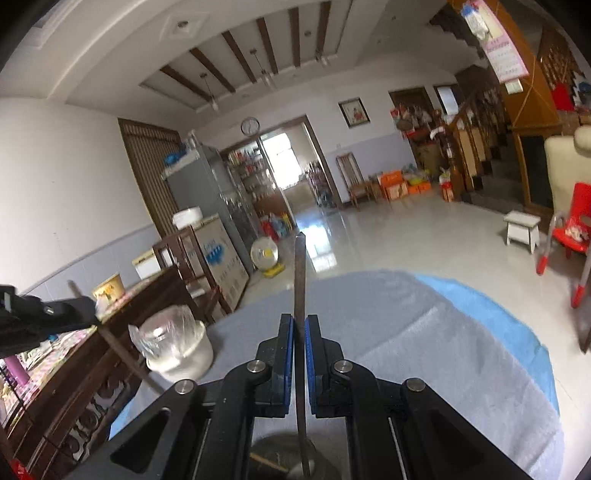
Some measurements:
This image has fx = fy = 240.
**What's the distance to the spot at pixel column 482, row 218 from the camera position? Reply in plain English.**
It's roughly 1.83 meters from the lens.

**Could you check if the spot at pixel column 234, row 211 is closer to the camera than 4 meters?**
yep

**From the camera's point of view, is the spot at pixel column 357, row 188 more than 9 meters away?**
nope

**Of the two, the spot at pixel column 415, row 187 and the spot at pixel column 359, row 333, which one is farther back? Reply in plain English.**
The farther one is the spot at pixel column 415, row 187.

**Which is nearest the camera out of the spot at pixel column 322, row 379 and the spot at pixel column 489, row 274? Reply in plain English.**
Pretty sure it's the spot at pixel column 322, row 379.

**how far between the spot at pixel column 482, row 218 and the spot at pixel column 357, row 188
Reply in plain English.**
Close to 2.64 meters.

